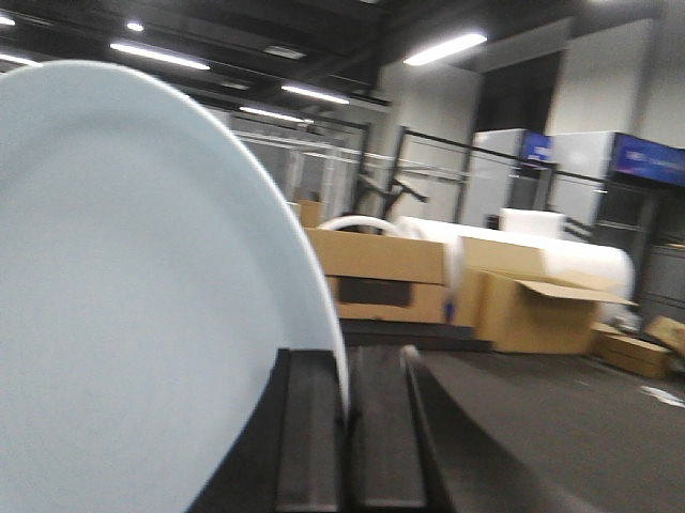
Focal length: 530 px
**Find the difference in distance from the camera, pixel x=438, y=286 versus pixel x=360, y=475.
A: 14.4 cm
B: 30.4 cm
C: 64.2 cm
D: 135.5 cm**
D

**Figure out whether pixel x=664, y=379 or pixel x=401, y=348 is nearer the camera.
A: pixel x=664, y=379
B: pixel x=401, y=348**
B

**Tell me the distance from the viewpoint to pixel x=623, y=412.
A: 119.6 cm
B: 192.9 cm
C: 74.1 cm**
A

**Kindly provide the distance between pixel x=401, y=348 and pixel x=360, y=475.
A: 7.1 cm
B: 1.8 cm
C: 3.6 cm
D: 14.1 cm**
C

**Let me know the depth of pixel x=644, y=466.
A: 90.6 cm
B: 49.8 cm**
A

